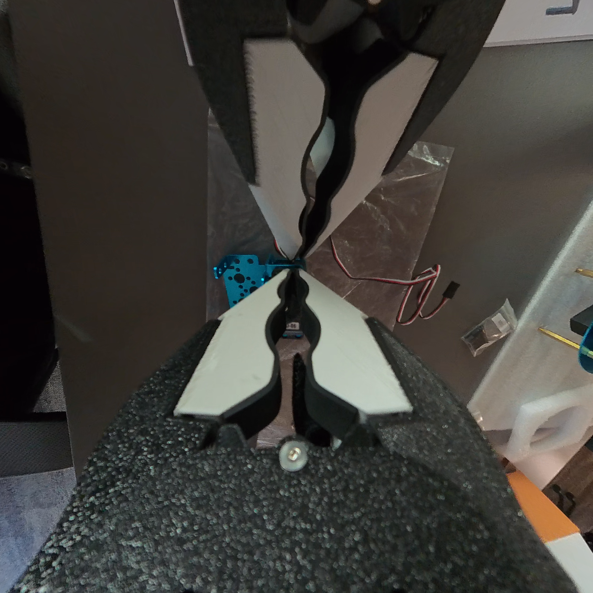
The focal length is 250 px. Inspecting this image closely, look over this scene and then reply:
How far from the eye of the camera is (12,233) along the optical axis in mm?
224

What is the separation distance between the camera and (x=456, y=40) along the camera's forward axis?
0.249ft

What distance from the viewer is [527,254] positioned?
0.242 m

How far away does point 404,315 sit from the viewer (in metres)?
0.243

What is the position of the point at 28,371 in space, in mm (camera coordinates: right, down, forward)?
(-324, 90, 301)

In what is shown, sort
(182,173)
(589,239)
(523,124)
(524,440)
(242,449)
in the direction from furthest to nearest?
1. (524,440)
2. (589,239)
3. (523,124)
4. (182,173)
5. (242,449)

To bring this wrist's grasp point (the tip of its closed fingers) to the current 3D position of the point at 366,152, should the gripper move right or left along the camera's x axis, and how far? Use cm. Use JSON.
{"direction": "right", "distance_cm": 2.9}

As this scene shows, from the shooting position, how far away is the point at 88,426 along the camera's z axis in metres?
0.222

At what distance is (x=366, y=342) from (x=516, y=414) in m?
0.413

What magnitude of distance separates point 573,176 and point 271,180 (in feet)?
0.934

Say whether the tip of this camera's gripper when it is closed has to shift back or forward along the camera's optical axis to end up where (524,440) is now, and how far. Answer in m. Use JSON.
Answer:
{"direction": "forward", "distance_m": 0.197}

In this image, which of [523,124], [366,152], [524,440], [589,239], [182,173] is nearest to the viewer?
[366,152]

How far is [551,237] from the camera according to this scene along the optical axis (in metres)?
0.240

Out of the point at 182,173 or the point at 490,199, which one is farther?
the point at 490,199

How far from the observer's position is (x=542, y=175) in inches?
8.31

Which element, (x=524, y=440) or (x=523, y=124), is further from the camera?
(x=524, y=440)

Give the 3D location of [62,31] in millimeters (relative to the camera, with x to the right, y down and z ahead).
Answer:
(-118, -134, 125)

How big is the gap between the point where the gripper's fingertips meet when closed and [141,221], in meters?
0.110

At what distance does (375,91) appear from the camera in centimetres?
8.2

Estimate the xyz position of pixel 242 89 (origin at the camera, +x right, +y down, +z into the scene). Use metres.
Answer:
(-0.015, -0.059, 0.071)

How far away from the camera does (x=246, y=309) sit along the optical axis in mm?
100

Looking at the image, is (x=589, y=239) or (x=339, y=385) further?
(x=589, y=239)

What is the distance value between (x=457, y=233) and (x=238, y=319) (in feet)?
0.700

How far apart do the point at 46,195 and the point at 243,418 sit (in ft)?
0.612

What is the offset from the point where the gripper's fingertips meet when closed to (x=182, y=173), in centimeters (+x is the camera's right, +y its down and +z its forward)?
(-7.2, -6.4, 0.8)

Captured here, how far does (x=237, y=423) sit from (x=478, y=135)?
0.816 feet

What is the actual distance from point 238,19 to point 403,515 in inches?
4.35
